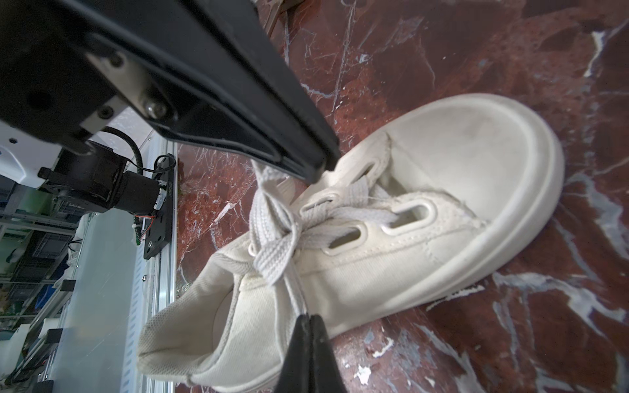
Estimate how far from the lens point (417, 207) is. (in m) Round it.

0.10 m.

How far from the camera would you say point (135, 76) is? (in m) Round it.

0.07 m.

What's the distance to point (151, 112) from the camera position? (in m) Round it.

0.09 m.

Please estimate how far the crossed knot at (284, 237) lies from point (134, 297). (in m) Round it.

0.40 m.

How far back from the lens is point (54, 317)? (in m) Round it.

0.61 m.

